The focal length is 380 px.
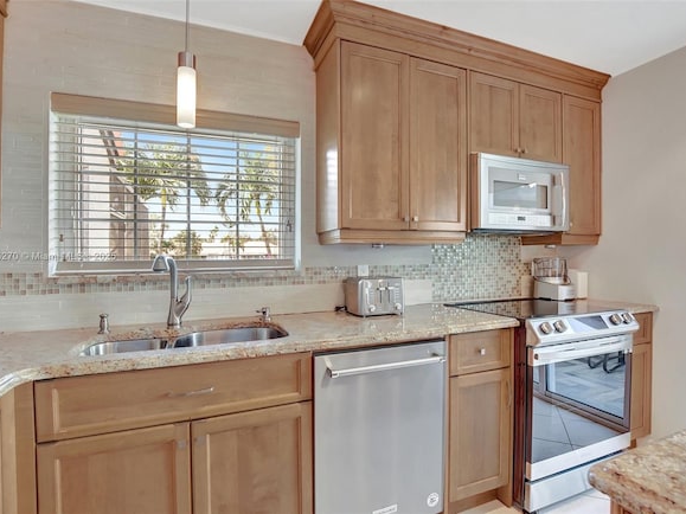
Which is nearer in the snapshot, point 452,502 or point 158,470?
point 158,470

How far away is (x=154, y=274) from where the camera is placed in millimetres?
1899

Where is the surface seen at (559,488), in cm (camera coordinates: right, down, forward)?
(111, 118, 193)

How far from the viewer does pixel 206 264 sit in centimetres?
204

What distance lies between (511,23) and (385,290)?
5.11 ft

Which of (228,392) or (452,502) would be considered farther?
(452,502)

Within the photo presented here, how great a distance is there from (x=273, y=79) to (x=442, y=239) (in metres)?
1.31

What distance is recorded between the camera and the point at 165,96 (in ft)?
6.33

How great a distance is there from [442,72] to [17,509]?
2.57 metres

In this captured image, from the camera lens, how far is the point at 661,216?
7.71 feet

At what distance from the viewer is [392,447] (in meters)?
1.66

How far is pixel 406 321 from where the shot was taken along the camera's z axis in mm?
1887

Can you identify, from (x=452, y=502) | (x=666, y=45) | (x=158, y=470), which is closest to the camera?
(x=158, y=470)

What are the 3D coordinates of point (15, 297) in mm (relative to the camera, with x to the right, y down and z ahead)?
(-1460, 182, 1692)

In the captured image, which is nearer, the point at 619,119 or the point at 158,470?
the point at 158,470

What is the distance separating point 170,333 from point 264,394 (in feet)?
1.99

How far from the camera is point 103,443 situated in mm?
1270

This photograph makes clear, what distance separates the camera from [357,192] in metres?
1.93

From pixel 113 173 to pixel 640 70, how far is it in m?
3.22

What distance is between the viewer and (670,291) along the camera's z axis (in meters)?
2.32

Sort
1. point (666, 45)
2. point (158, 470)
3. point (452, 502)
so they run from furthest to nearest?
point (666, 45), point (452, 502), point (158, 470)

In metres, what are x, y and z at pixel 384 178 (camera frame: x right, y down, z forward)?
(0.22, -0.41, 1.99)

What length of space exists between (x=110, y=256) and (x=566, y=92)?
9.57 ft
